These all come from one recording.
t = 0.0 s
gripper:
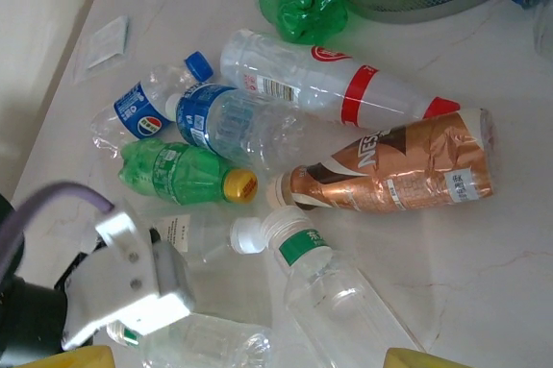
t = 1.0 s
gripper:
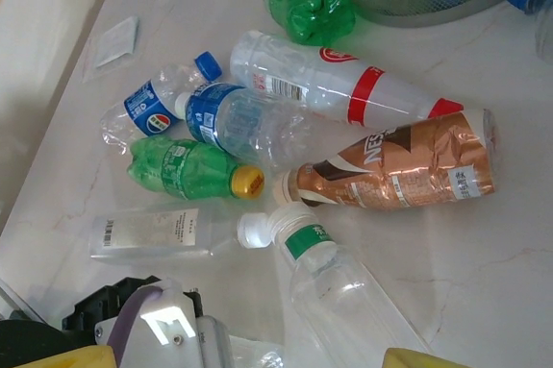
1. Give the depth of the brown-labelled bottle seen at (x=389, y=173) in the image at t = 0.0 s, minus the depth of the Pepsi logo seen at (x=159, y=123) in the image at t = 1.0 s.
-20cm.
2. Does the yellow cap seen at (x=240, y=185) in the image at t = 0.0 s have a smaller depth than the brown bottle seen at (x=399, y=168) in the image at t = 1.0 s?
No.
